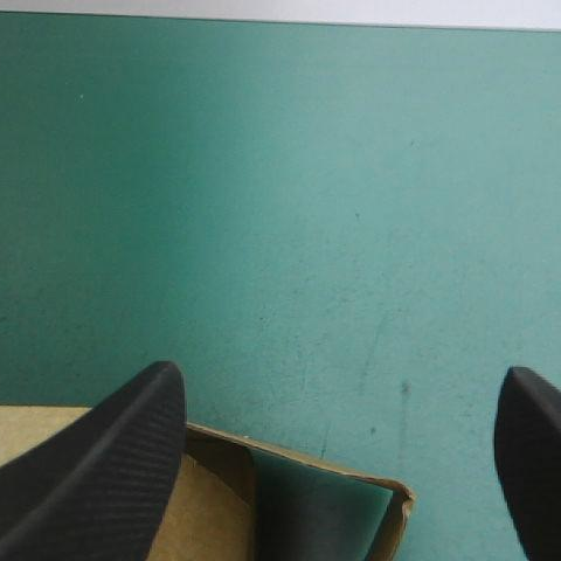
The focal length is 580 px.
**How far do the arm's fingertips sit from the teal-green cover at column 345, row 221 (centimetres)? Just the number.**
35.6

